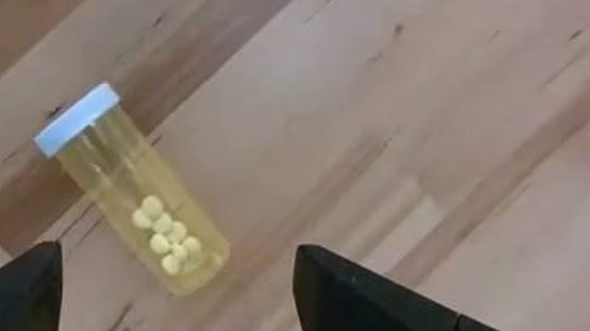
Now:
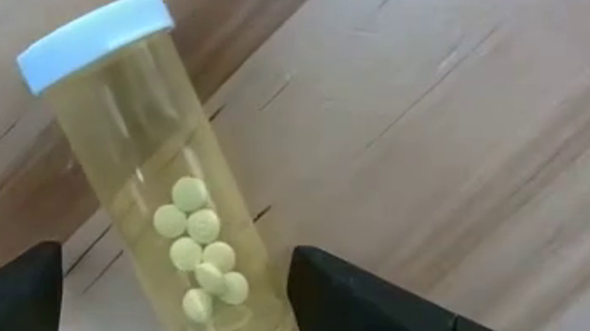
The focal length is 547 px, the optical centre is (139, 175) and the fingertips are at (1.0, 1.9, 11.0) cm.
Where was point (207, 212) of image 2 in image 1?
[165, 215]
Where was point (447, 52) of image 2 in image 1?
[289, 111]
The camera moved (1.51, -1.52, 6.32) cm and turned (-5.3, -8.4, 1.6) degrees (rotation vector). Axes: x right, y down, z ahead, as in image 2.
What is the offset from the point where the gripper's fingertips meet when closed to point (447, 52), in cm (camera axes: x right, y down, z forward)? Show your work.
Same point in image 1: (289, 111)
Lens distortion: small
Corrected for the turn = (289, 111) rotated by (5.3, 8.4, -1.6) degrees = (380, 48)
Shift in x = 380 − 447 = -67 px
Pixels from centre = 380 − 139 = 241 px
Depth = (focal length × move right − pixels from centre × move ahead) ÷ shift = (547 × 1.51 − 241 × 6.32) ÷ (-67) = (825.97 − 1523.12) ÷ (-67) = -697.15 ÷ (-67) = 10.4 cm
Right of the camera = (x − centre x) × depth ÷ focal length = (447 − 139) × 10.4 ÷ 547 = 5.9 cm
Down from the camera = (y − centre y) × depth ÷ focal length = (52 − 175) × 10.4 ÷ 547 = -2.3 cm
From the fingertips = (right, down, depth) − fingertips = (5.9, -2.3, 10.4) − (1.0, 1.9, 11.0) = (4.9, -4.2, -0.6) cm
If I closed now, would that point be between the fingertips? no
